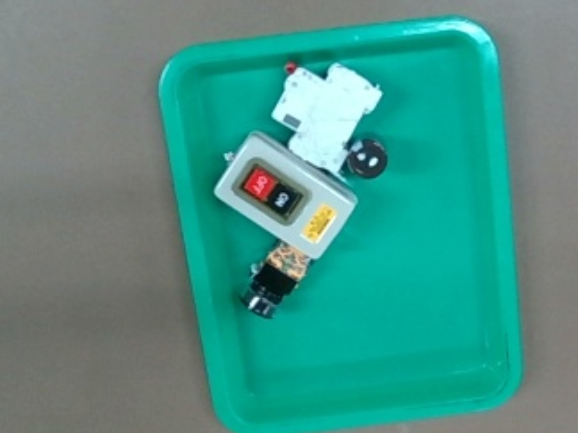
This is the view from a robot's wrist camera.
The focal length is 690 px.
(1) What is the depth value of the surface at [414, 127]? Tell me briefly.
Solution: It's roughly 55.7 cm from the lens.
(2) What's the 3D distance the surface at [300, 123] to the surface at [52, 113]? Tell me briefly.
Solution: Roughly 20.5 cm in a straight line.
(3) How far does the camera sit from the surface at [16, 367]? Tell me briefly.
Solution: Its depth is about 63.6 cm.
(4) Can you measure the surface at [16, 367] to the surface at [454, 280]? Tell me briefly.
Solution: Close to 38.7 cm.
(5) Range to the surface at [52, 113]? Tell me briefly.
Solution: It's roughly 58.1 cm from the lens.
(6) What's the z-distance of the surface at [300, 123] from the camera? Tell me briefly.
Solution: Maybe 53.0 cm.
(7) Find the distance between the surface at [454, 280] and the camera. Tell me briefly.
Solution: Around 58.5 cm.
